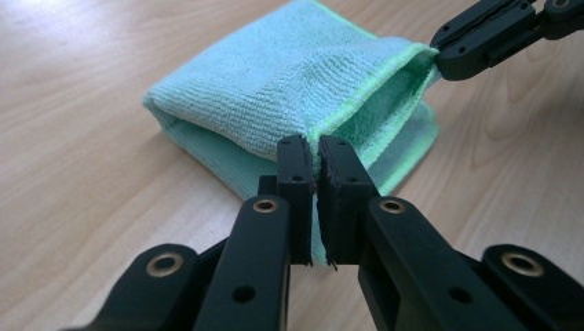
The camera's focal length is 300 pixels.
> Which one's further back, the spot at pixel (x=295, y=44) or the spot at pixel (x=193, y=222)?
The spot at pixel (x=295, y=44) is deeper.
> Does the spot at pixel (x=526, y=138) fall at a range of less than 40 centimetres from the camera? Return a boolean.
true
> What's the depth to the spot at pixel (x=51, y=297)? Measure in centimeters.
The camera is 12.7 centimetres from the spot at pixel (x=51, y=297).
> The spot at pixel (x=511, y=225): less than 7 centimetres from camera? Return a boolean.
false
> So how far away from us is the spot at pixel (x=470, y=224) in this picture? Measure in centimeters.
About 16.2 centimetres.
> 20 centimetres: is the spot at pixel (x=248, y=131) farther than that from the camera? Return a boolean.
false
> Q: distance between the spot at pixel (x=470, y=224) and the spot at pixel (x=51, y=297)? Measure in centimeters.
Straight line: 20.4 centimetres.
